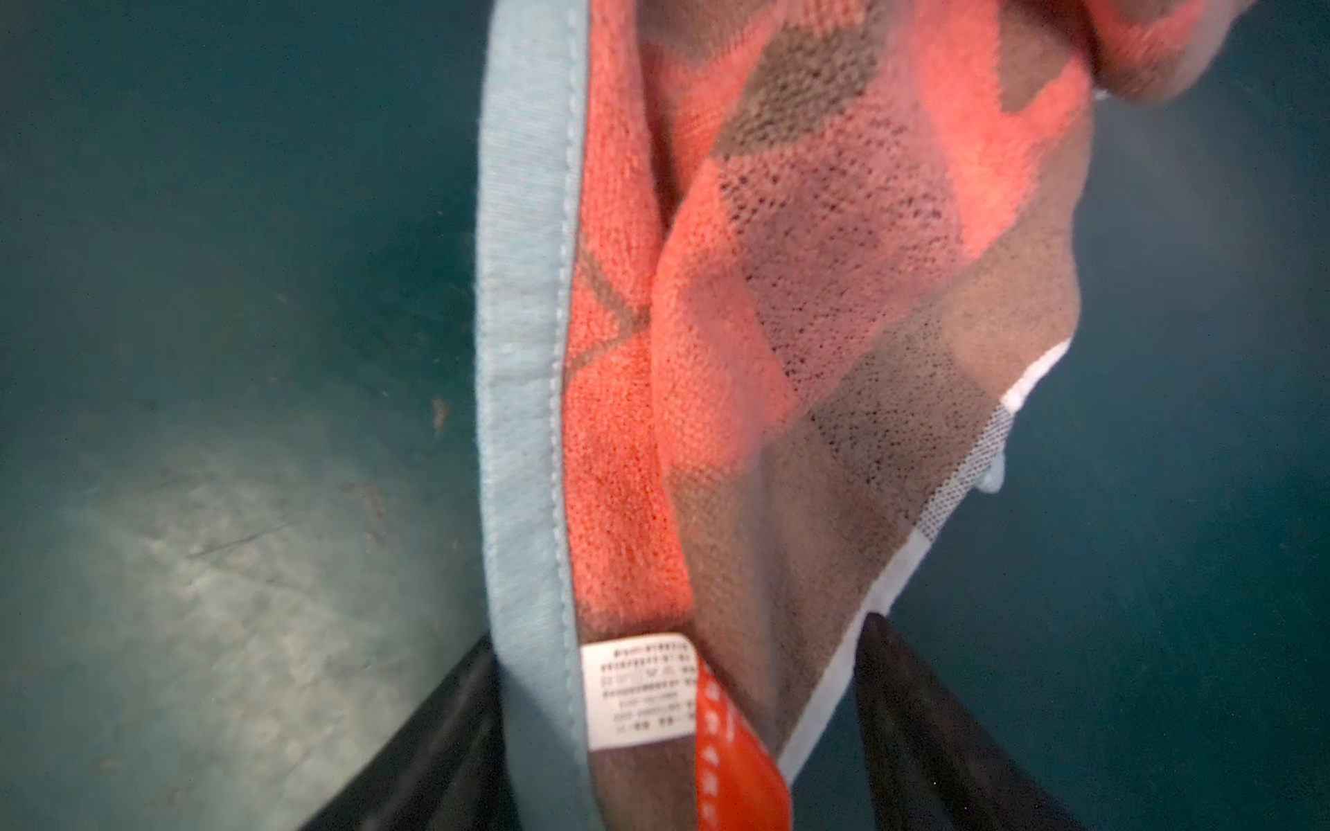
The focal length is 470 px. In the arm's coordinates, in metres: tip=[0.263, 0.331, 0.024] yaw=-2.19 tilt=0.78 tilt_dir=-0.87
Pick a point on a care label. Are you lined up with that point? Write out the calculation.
Care label: at (639, 673)
Spot straight below the gripper: (662, 655)
Error right in the image ~ -0.007 m
Error up in the image ~ 0.000 m
Image right, in the arm's axes = (cos(yaw), sin(yaw)) = (cos(-2.19), sin(-2.19)) = (-0.580, -0.814)
Image up, in the arm's axes = (-sin(yaw), cos(yaw)) = (0.814, -0.580)
Move = error right * image right + error up * image up = -0.007 * (-0.580, -0.814) + 0.000 * (0.814, -0.580) = (0.004, 0.006) m
Goal = tip + move = (0.263, 0.331) + (0.004, 0.006) = (0.267, 0.337) m
Distance to move = sqrt(0.004**2 + 0.006**2) = 0.007 m
Lined up (within 0.02 m)? 0.007 < 0.02, so yes
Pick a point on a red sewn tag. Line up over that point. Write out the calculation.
Red sewn tag: at (741, 783)
Spot straight below the gripper: (662, 655)
Error right in the image ~ 0.010 m
Error up in the image ~ -0.015 m
Image right, in the arm's axes = (cos(yaw), sin(yaw)) = (cos(-2.19), sin(-2.19)) = (-0.580, -0.814)
Image up, in the arm's axes = (-sin(yaw), cos(yaw)) = (0.814, -0.580)
Move = error right * image right + error up * image up = 0.010 * (-0.580, -0.814) + (-0.015) * (0.814, -0.580) = (-0.018, 0.001) m
Goal = tip + move = (0.263, 0.331) + (-0.018, 0.001) = (0.245, 0.332) m
Distance to move = sqrt((-0.018)**2 + 0.001**2) = 0.018 m
Already lined up (within 0.02 m)? 0.018 < 0.02, so yes
